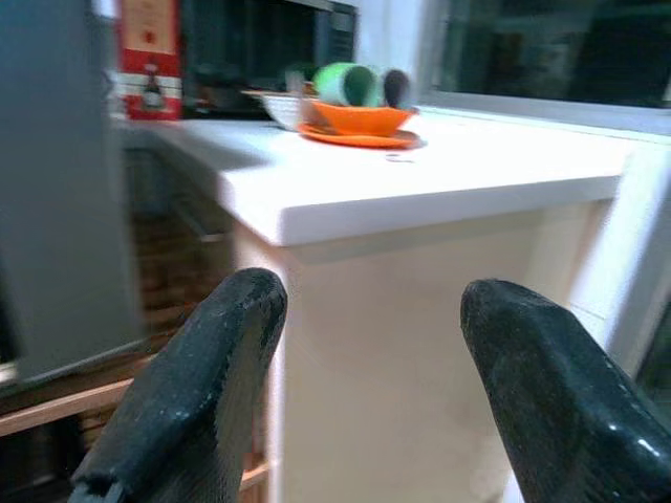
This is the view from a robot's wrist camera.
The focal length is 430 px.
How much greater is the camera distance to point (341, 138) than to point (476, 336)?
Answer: 57.9 centimetres
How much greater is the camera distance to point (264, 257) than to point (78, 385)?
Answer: 6.7 centimetres
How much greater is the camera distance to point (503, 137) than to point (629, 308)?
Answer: 10.1 centimetres
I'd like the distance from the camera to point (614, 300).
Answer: 68.2 centimetres
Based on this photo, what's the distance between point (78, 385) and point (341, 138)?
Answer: 49.3 centimetres
